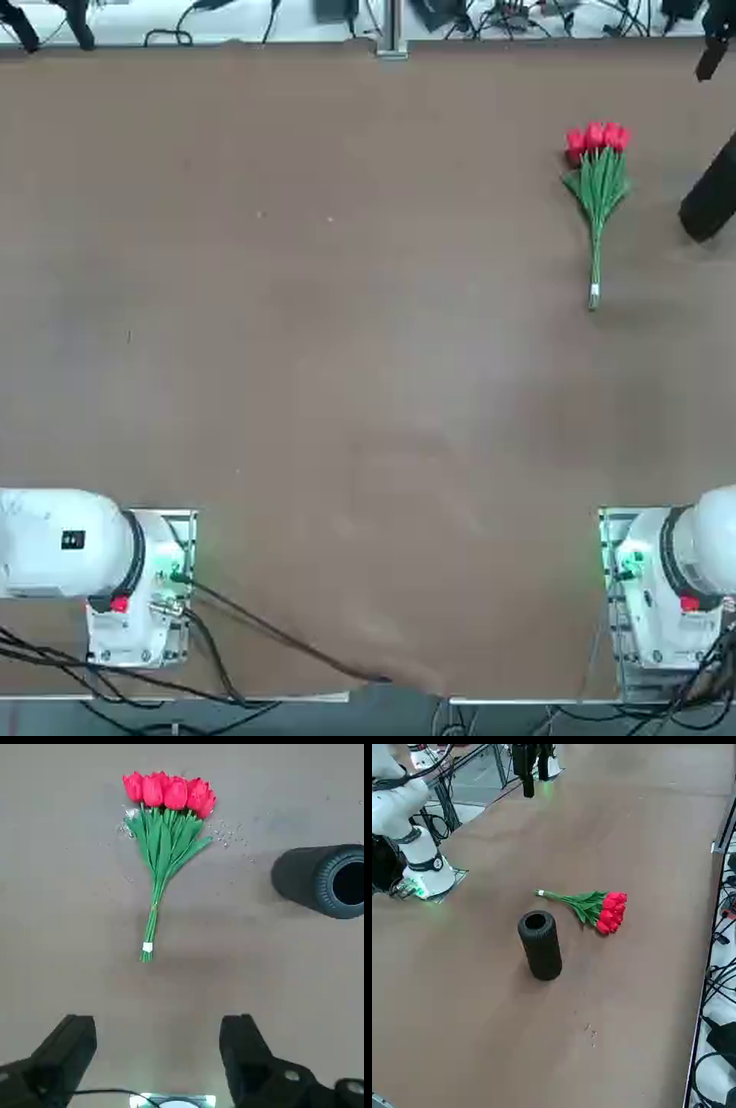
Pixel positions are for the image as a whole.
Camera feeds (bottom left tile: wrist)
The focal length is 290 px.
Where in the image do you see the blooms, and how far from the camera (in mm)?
(199, 797), 489 mm

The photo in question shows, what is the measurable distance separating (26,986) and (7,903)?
6.96 inches

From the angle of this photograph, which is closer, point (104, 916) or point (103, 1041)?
point (104, 916)

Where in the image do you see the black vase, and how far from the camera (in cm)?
(328, 883), 35.9 cm

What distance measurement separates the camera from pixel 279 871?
51.2 centimetres

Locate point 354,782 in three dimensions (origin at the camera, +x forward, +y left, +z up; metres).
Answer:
(0.514, -0.301, 0.252)

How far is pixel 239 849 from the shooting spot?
21.28 inches

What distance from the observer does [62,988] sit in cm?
60.6

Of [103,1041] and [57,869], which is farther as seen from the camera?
[103,1041]

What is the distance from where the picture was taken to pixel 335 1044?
24.90 inches

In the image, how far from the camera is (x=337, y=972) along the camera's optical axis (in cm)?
59.4

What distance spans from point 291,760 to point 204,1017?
0.515 m

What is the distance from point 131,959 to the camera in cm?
59.0

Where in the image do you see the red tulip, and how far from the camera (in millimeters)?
(162, 835), 515 millimeters

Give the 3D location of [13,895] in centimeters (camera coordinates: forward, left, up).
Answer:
(56.2, 32.8, 5.8)

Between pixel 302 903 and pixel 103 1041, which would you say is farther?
pixel 103 1041

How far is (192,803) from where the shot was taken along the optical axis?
0.494 m

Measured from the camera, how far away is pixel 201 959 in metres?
0.589

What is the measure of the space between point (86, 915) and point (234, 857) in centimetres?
30.3

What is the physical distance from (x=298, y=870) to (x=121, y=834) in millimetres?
312
